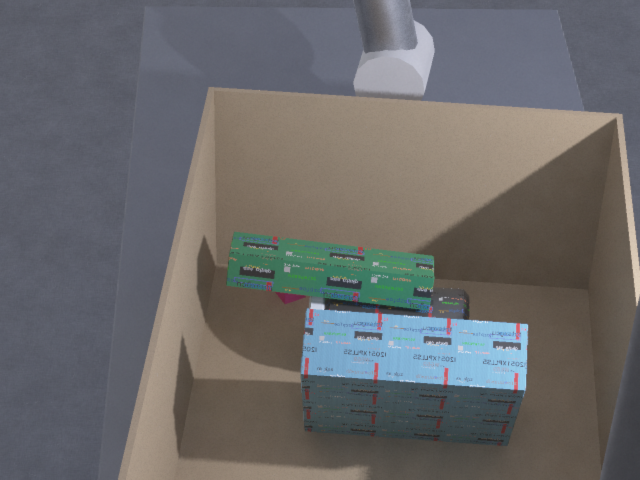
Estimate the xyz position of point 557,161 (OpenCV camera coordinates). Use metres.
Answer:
(0.233, -0.077, 1.661)

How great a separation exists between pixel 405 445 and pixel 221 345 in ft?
0.727

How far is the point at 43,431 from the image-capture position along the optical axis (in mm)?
2676

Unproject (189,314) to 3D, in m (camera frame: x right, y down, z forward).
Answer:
(-0.121, 0.069, 1.565)

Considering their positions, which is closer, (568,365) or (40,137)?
(568,365)

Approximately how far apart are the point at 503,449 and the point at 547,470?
0.046 meters

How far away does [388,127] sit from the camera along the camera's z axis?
165.1 centimetres

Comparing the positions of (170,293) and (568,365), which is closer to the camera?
(170,293)

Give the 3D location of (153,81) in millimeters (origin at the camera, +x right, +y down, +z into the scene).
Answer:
(-201, -192, 2047)

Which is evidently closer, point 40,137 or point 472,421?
point 472,421

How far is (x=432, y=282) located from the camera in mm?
1577

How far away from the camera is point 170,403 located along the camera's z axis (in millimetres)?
1469

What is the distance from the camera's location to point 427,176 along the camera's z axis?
5.527 ft

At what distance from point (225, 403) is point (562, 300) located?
37.6cm

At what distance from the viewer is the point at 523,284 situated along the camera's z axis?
5.779ft

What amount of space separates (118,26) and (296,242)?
6.927 feet

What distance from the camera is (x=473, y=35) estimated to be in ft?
7.053

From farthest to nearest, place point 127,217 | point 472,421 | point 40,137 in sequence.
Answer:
point 40,137, point 127,217, point 472,421

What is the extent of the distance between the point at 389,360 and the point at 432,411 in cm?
9.0

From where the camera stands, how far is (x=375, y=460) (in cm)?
155.9

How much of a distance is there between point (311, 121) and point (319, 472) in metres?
0.346

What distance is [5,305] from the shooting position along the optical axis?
114.57 inches

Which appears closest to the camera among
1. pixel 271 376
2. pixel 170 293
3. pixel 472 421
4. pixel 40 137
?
pixel 170 293
